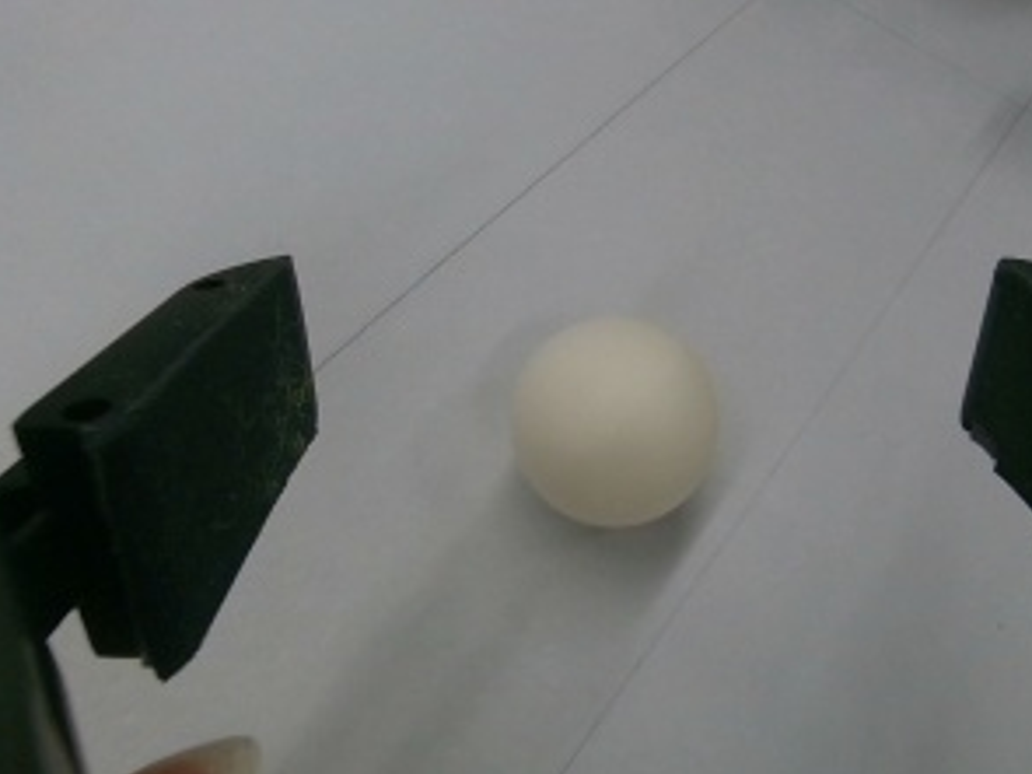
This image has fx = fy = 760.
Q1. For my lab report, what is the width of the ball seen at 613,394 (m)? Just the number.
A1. 0.037

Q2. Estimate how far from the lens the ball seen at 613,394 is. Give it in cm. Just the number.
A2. 13.2

